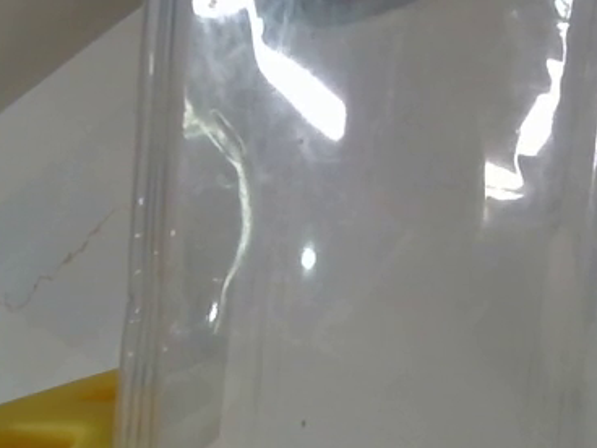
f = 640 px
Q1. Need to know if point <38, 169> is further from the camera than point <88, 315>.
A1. Yep

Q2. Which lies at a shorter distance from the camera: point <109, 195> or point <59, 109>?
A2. Point <109, 195>

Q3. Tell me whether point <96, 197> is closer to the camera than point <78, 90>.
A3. Yep

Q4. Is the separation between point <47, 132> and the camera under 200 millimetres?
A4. Nope

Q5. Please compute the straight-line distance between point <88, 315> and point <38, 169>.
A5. 152 millimetres

